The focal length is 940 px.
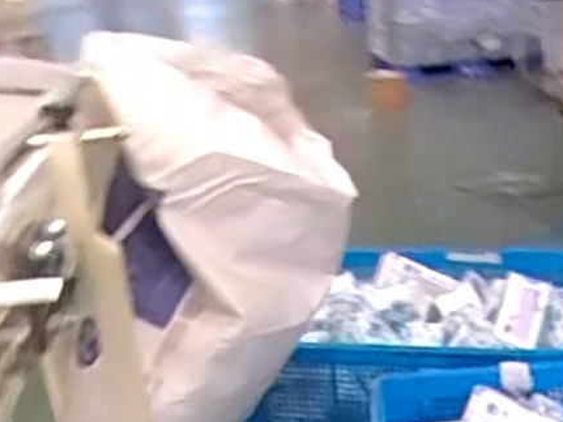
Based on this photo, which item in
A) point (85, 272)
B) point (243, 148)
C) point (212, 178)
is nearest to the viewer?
point (85, 272)

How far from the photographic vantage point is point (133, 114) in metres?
1.29

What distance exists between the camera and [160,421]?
1306mm

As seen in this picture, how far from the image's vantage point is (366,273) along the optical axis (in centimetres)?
203.4

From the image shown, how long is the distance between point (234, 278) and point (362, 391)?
1.515 feet

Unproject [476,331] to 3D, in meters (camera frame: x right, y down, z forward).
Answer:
(0.356, 0.220, 1.685)

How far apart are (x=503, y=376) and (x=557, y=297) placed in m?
0.30

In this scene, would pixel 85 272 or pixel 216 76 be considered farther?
pixel 216 76

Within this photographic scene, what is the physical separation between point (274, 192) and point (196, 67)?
19.2cm

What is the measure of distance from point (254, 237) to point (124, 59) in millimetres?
294

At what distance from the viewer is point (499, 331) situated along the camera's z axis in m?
1.66

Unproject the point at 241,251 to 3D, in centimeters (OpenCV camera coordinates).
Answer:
(-5.6, 5.7, 132.5)

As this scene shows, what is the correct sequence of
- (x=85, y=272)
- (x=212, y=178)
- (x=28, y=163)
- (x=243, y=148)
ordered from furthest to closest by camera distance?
(x=243, y=148)
(x=212, y=178)
(x=85, y=272)
(x=28, y=163)

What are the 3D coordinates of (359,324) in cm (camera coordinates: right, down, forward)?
(14.3, 20.8, 170.1)

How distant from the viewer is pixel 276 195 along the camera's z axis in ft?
4.18

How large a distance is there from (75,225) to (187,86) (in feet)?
1.10

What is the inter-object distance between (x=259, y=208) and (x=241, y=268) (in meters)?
0.10

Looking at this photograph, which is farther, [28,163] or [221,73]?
[221,73]

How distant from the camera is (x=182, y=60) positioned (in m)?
1.24

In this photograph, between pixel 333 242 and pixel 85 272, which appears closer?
pixel 85 272

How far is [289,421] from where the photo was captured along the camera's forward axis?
5.713ft

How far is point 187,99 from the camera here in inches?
50.67

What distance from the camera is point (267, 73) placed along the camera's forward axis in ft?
4.32
